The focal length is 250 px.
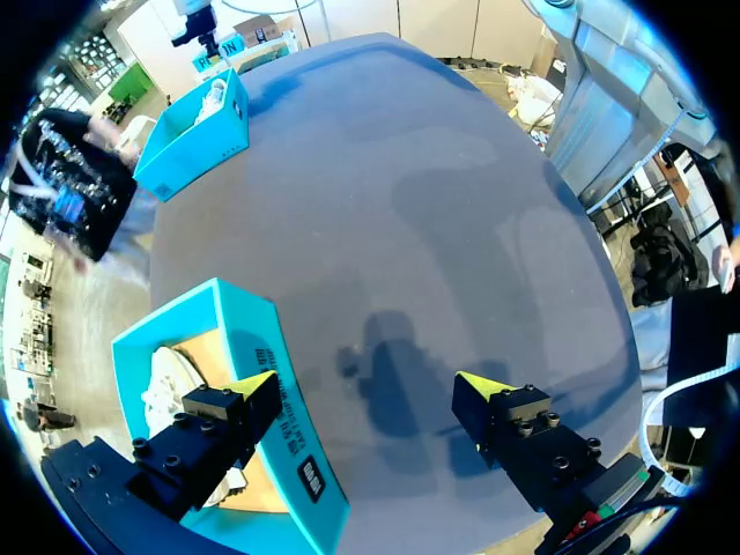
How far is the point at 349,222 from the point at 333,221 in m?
0.028

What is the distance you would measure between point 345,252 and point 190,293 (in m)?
0.233

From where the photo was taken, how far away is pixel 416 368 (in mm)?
321

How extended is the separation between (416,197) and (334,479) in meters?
0.474

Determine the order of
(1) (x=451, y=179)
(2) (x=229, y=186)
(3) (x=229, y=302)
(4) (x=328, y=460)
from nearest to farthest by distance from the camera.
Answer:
(3) (x=229, y=302), (4) (x=328, y=460), (1) (x=451, y=179), (2) (x=229, y=186)

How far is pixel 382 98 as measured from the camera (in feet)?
1.580

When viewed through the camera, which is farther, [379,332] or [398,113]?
[398,113]

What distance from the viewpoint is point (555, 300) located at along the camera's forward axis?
320mm

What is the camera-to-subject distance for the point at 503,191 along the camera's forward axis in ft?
1.248

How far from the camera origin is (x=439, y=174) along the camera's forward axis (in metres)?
0.401

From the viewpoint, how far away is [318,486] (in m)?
0.228

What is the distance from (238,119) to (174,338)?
51.5 cm

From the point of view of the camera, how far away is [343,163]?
42.8cm

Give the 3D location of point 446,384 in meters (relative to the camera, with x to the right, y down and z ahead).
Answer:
(0.111, 0.142, 0.310)

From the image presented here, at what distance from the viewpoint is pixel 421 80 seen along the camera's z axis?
0.499 m

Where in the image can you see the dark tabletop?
[439, 231]

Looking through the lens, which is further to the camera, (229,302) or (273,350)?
(273,350)

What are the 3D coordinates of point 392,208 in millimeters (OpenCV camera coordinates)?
(40, -122, 389)
